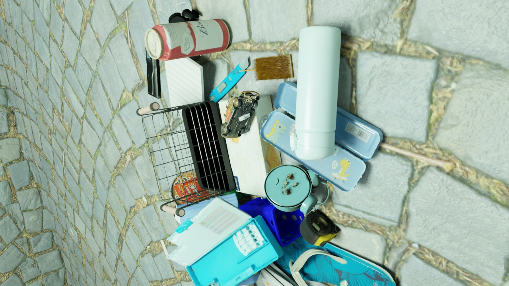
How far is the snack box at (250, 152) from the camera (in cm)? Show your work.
Edge pixels: (226, 100), (240, 192)
Actual size ~ 19.7 cm
Size in the image = sqrt((240 - 226)**2 + (192 - 100)**2) = 93 px
Focal length ~ 360 px
Depth = focal length * actual size / size in the image = 360 * 19.7 / 93 = 76.3 cm
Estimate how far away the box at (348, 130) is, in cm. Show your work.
Edge pixels: (274, 101), (374, 154)
Actual size ~ 20.1 cm
Size in the image = sqrt((374 - 274)**2 + (154 - 101)**2) = 113 px
Depth = focal length * actual size / size in the image = 360 * 20.1 / 113 = 64.0 cm
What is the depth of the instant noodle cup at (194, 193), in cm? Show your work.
Edge pixels: (176, 207), (219, 193)
Actual size ~ 11.9 cm
Size in the image = sqrt((219 - 176)**2 + (207 - 193)**2) = 45 px
Depth = focal length * actual size / size in the image = 360 * 11.9 / 45 = 95.2 cm
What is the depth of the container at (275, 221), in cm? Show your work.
Edge pixels: (257, 197), (299, 237)
Actual size ~ 12.4 cm
Size in the image = sqrt((299 - 257)**2 + (237 - 197)**2) = 58 px
Depth = focal length * actual size / size in the image = 360 * 12.4 / 58 = 77.0 cm
